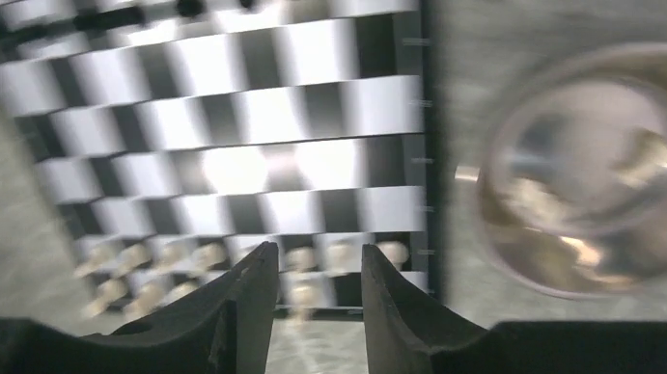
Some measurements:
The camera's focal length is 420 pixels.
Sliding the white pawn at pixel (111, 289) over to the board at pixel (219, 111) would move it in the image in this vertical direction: up.
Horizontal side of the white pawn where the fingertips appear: right
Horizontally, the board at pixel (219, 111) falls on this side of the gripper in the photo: left
